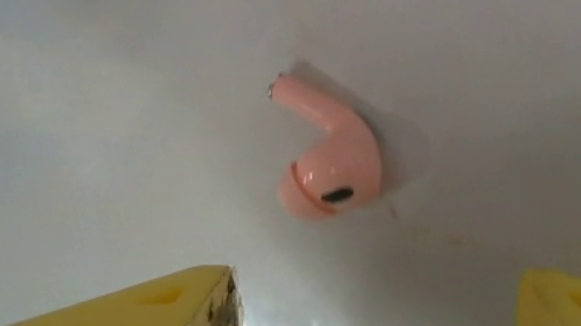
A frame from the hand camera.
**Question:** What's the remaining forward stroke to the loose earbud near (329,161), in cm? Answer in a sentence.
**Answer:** The approach-axis offset between the TCP and the loose earbud near (329,161) is 2.5 cm.

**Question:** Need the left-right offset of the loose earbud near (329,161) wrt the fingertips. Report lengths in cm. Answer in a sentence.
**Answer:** Seen from the wrist camera, the loose earbud near (329,161) is offset from the fingertips by 0.9 cm to the left.

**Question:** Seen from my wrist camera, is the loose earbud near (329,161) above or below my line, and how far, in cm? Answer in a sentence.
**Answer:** In the wrist camera image, the vertical offset of the loose earbud near (329,161) from the gripper's pointing line is 0.8 cm up.

